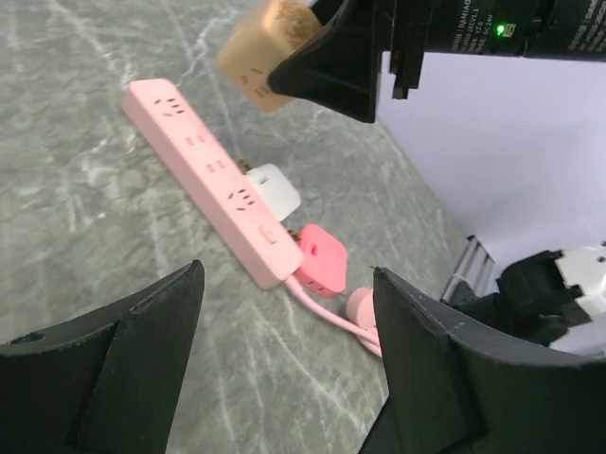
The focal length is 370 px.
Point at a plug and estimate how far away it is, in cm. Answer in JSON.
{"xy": [320, 257], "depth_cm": 35.8}
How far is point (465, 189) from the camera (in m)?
0.71
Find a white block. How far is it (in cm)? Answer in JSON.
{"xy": [275, 186], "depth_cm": 36.5}
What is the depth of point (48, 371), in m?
0.06
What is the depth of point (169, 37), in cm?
40.3
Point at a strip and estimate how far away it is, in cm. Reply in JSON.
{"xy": [204, 170], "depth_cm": 29.6}
